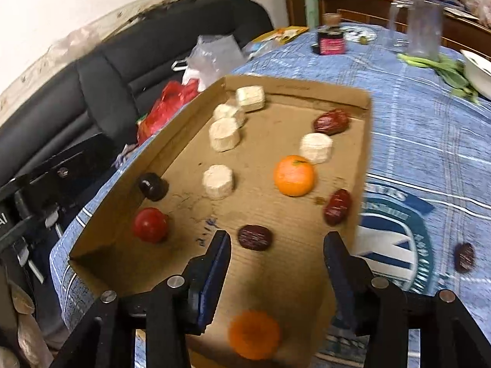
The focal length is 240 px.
<question>Keeping the camera still, which direction would the red date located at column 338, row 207 have to move to be centred left-to-right in the image? Answer left or right.</question>
<answer>left</answer>
<question>Quick one: in the image, is the tomato located at column 149, row 227 right of the cardboard box located at column 284, row 279 or left of it?</question>
<answer>left</answer>
<question>if the fingers only open to 2 cm, is the orange located at column 293, row 175 too wide for them?</question>
<answer>yes</answer>
<question>With the orange located at column 293, row 175 as the fixed target, is the cardboard box located at column 284, row 279 moved down or up in the image?</question>
<answer>up</answer>
